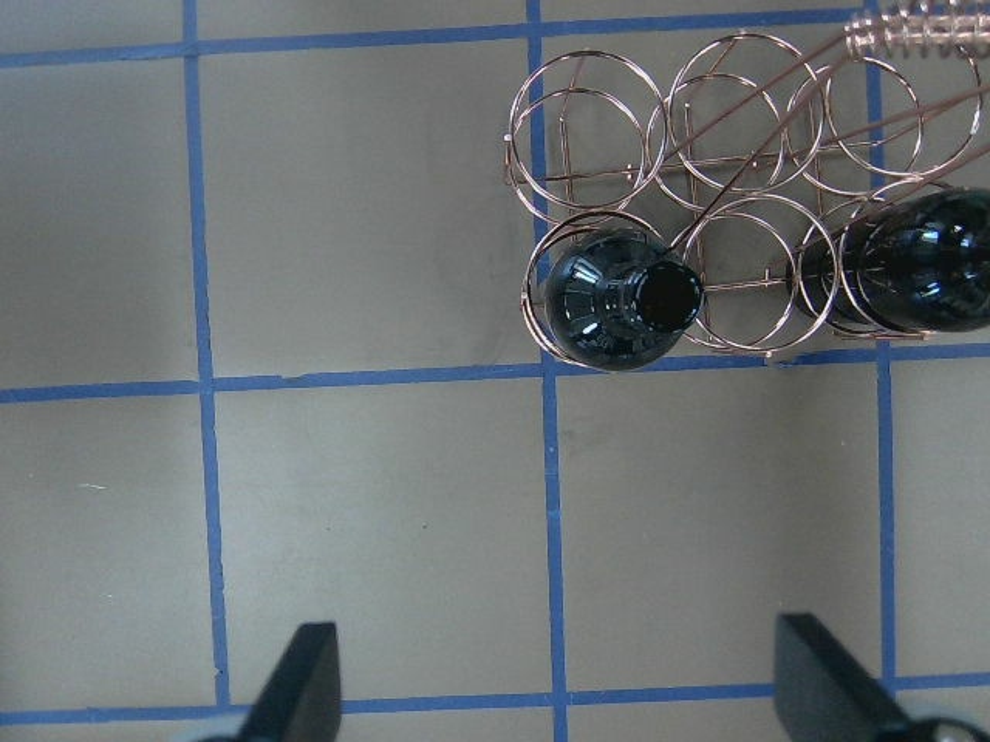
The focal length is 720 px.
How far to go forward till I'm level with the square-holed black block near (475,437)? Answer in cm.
No square-holed black block in view
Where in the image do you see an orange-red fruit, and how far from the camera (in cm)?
Not in frame
